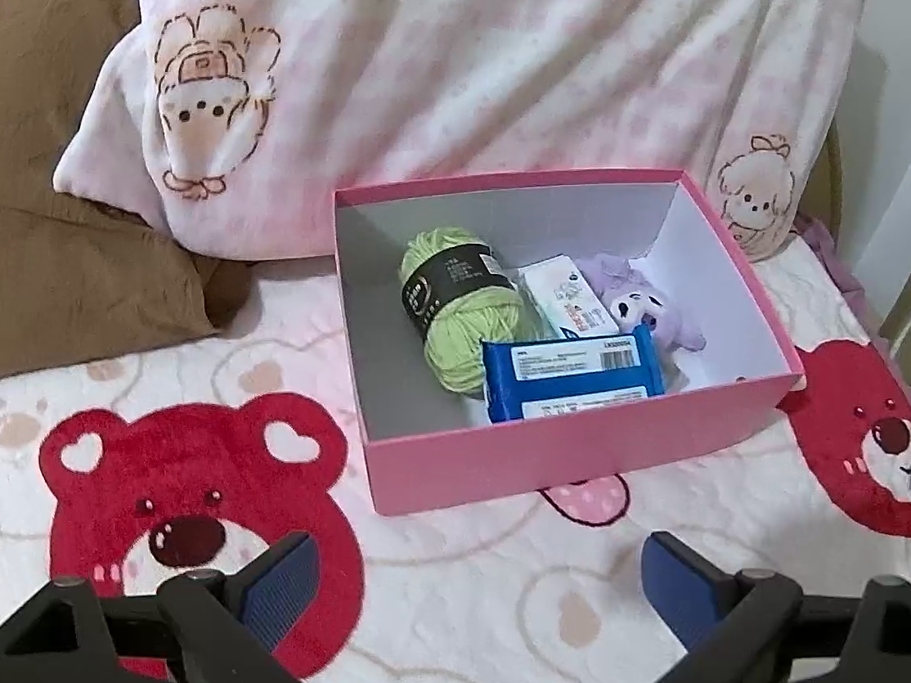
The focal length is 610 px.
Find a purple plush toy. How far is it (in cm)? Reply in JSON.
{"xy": [633, 301], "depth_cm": 46.2}
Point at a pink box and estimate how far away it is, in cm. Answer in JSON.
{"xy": [433, 452], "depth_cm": 32.5}
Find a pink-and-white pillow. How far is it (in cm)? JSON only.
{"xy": [315, 42], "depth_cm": 34.1}
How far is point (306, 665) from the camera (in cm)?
33.1
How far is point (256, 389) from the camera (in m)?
0.430
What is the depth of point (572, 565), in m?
0.383
